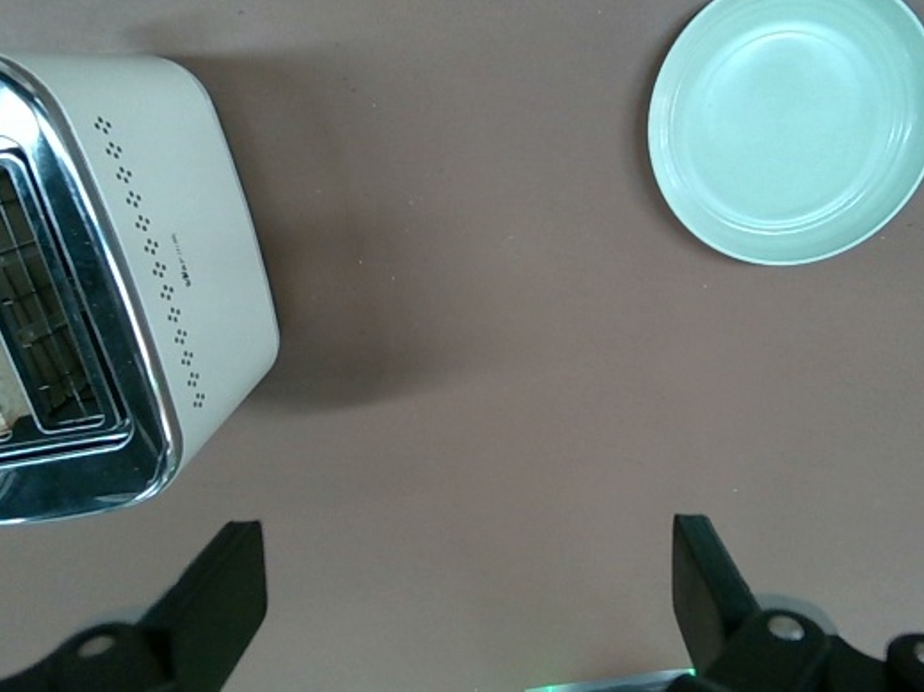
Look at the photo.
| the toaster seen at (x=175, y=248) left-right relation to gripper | Left |
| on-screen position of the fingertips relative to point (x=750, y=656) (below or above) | Above |
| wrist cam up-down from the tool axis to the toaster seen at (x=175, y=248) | Up 0.056 m |
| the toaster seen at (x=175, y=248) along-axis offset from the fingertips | 0.231 m |
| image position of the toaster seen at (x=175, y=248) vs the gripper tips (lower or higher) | Higher |
